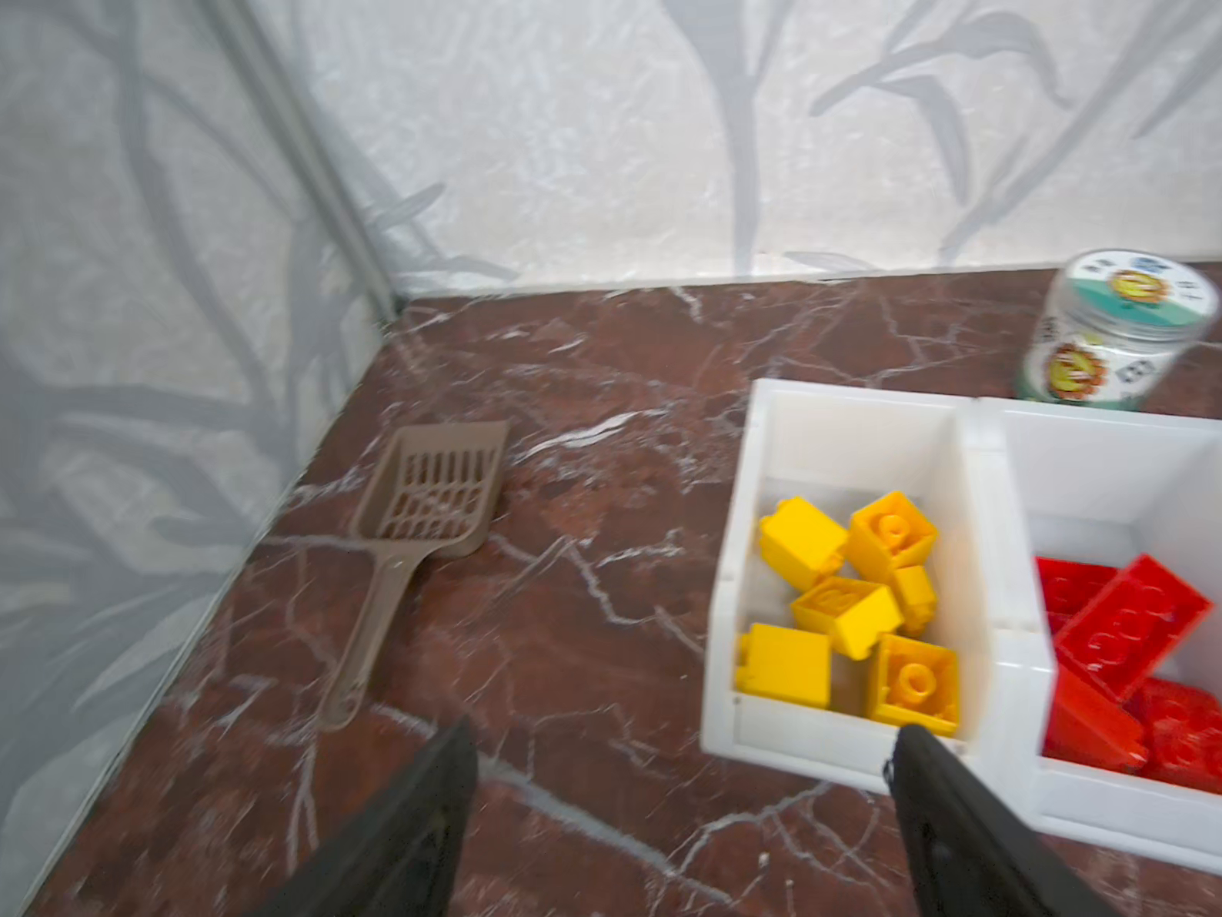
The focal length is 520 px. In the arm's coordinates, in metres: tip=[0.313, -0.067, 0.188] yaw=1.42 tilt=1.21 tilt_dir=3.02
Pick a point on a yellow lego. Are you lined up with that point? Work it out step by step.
Yellow lego: pixel (805, 537)
Spot straight below the gripper: (706, 874)
Error right in the picture: about 0.061 m
Error up in the picture: about 0.139 m
Picture right, in the arm's axes = (cos(yaw), sin(yaw)) = (cos(1.42), sin(1.42)) = (0.150, 0.989)
Picture up, in the arm's axes = (-sin(yaw), cos(yaw)) = (-0.989, 0.150)
Move = error right * picture right + error up * picture up = 0.061 * (0.150, 0.989) + 0.139 * (-0.989, 0.150) = (-0.128, 0.081) m
Goal = tip + move = (0.313, -0.067) + (-0.128, 0.081) = (0.185, 0.014) m
Distance to move = sqrt((-0.128)^2 + 0.081^2) = 0.151 m
Lined up (within 0.02 m)? 0.151 >= 0.02, so no
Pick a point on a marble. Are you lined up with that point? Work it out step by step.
Marble: pixel (549, 637)
Spot straight below the gripper: (706, 874)
Error right in the picture: about -0.089 m
Error up in the picture: about 0.105 m
Picture right, in the arm's axes = (cos(yaw), sin(yaw)) = (cos(1.42), sin(1.42)) = (0.150, 0.989)
Picture up, in the arm's axes = (-sin(yaw), cos(yaw)) = (-0.989, 0.150)
Move = error right * picture right + error up * picture up = -0.089 * (0.150, 0.989) + 0.105 * (-0.989, 0.150) = (-0.117, -0.072) m
Goal = tip + move = (0.313, -0.067) + (-0.117, -0.072) = (0.196, -0.139) m
Distance to move = sqrt((-0.117)^2 + (-0.072)^2) = 0.137 m
Lined up (within 0.02 m)? 0.137 >= 0.02, so no
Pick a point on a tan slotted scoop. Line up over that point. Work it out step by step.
Tan slotted scoop: pixel (431, 495)
Spot straight below the gripper: (706, 874)
Error right in the picture: about -0.193 m
Error up in the picture: about 0.208 m
Picture right, in the arm's axes = (cos(yaw), sin(yaw)) = (cos(1.42), sin(1.42)) = (0.150, 0.989)
Picture up, in the arm's axes = (-sin(yaw), cos(yaw)) = (-0.989, 0.150)
Move = error right * picture right + error up * picture up = -0.193 * (0.150, 0.989) + 0.208 * (-0.989, 0.150) = (-0.235, -0.160) m
Goal = tip + move = (0.313, -0.067) + (-0.235, -0.160) = (0.078, -0.227) m
Distance to move = sqrt((-0.235)^2 + (-0.160)^2) = 0.284 m
Lined up already (within 0.02 m)? 0.284 >= 0.02, so no
